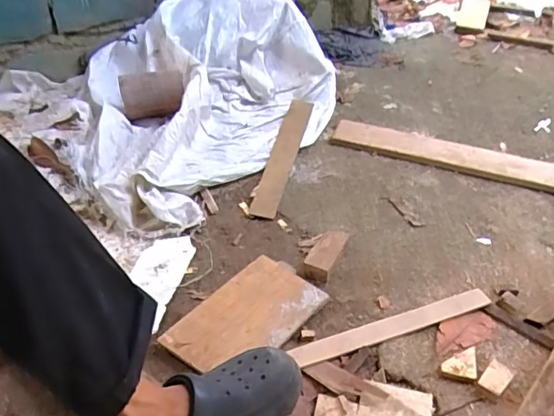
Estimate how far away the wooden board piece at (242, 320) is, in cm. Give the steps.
Endpoints: (187, 366), (299, 276)
Physical size ~ 25.8 cm
Size in the image = sqrt((299 - 187)**2 + (366 - 276)**2) = 144 px
Focal length ~ 510 px
Distance from the camera = focal length * physical size / size in the image = 510 * 25.8 / 144 = 91.4 cm
